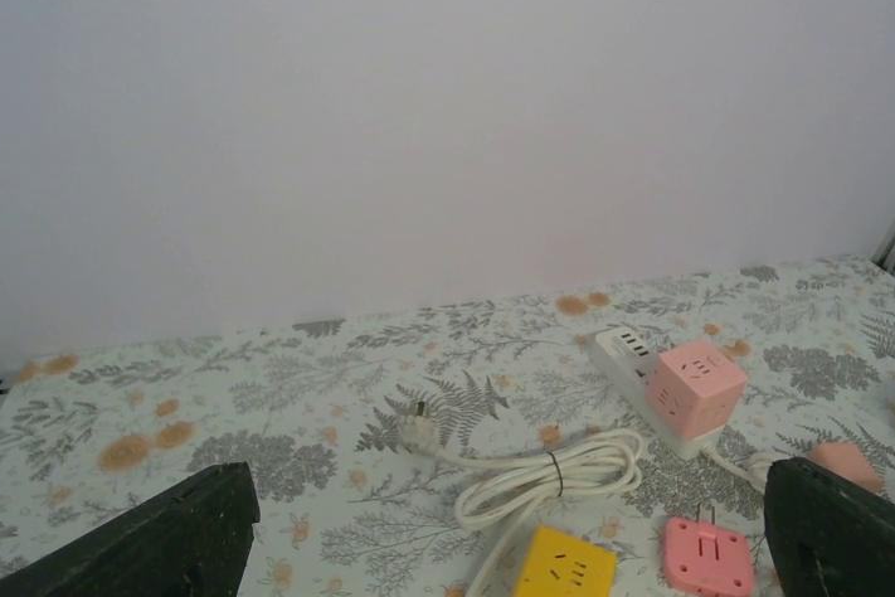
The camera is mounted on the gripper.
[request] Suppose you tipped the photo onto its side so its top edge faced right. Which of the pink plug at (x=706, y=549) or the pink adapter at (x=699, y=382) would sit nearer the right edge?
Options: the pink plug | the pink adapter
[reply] the pink adapter
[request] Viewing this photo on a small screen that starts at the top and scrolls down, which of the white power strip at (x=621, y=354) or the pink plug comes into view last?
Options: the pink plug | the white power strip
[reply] the pink plug
